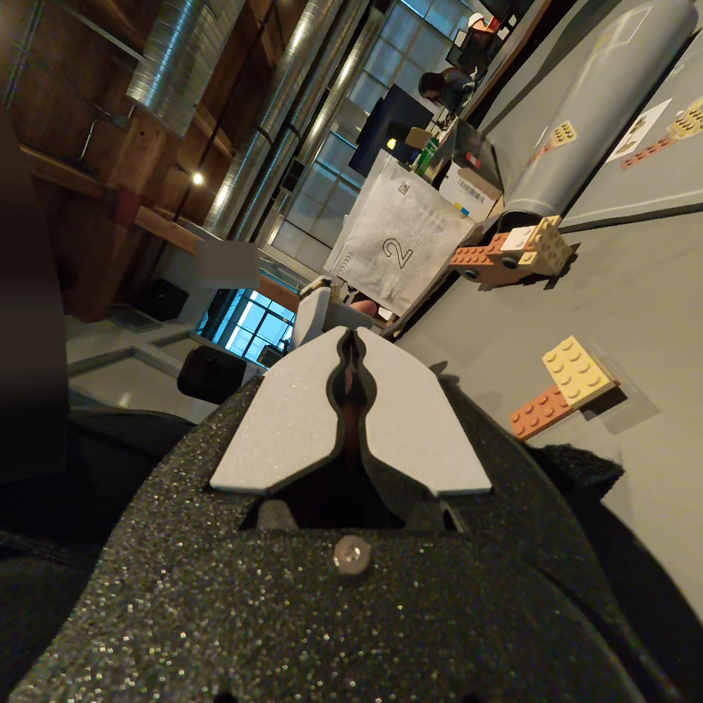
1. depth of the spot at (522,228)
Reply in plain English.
Looking through the camera, the spot at (522,228) is about 7.1 in away.
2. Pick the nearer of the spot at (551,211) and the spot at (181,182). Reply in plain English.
For the spot at (551,211) versus the spot at (181,182), closer to the camera is the spot at (551,211).
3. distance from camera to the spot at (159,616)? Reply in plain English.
From where the picture was taken, the spot at (159,616) is about 1.7 in away.
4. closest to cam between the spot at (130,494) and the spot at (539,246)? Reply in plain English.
Of the spot at (130,494) and the spot at (539,246), the one in front from the camera's view is the spot at (539,246).
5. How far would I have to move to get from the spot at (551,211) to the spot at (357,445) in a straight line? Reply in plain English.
A string stretched from the spot at (551,211) to the spot at (357,445) would measure 8.7 in.
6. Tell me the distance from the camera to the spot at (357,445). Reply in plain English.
In this image, the depth of the spot at (357,445) is roughly 9.9 in.
